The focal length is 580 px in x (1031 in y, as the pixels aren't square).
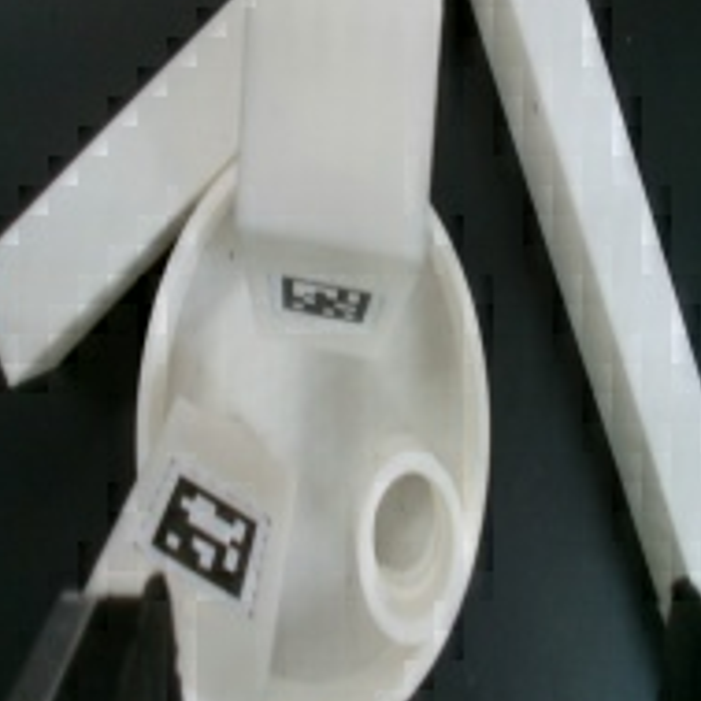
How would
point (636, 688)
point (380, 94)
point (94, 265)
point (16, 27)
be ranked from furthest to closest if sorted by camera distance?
1. point (636, 688)
2. point (16, 27)
3. point (94, 265)
4. point (380, 94)

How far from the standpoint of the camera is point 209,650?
122mm

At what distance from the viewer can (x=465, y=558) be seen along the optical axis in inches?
6.92

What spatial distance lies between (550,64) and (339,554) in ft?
0.356

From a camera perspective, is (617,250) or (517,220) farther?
(517,220)

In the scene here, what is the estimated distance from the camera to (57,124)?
188 mm

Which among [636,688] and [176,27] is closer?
[176,27]

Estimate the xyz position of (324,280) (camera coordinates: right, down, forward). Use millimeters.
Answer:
(-5, -8, 115)

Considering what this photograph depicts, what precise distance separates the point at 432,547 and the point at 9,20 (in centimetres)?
16.1

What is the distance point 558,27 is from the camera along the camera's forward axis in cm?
16.9

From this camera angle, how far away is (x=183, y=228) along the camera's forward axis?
0.568 ft

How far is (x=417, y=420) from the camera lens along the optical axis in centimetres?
19.1

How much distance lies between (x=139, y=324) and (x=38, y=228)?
38 mm

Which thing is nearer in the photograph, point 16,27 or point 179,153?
point 179,153

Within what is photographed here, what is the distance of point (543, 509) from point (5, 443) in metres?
0.179

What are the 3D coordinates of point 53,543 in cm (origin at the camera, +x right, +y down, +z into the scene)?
(-9.5, 3.5, 19.5)

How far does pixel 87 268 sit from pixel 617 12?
17.7 centimetres

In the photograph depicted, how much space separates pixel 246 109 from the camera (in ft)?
0.339

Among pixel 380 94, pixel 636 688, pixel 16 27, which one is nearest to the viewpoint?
pixel 380 94

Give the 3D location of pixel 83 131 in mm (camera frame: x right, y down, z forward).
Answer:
(-84, -39, 189)

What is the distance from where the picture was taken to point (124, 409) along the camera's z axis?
195 millimetres

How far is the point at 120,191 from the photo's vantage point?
0.530ft

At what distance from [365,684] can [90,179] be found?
0.113 metres
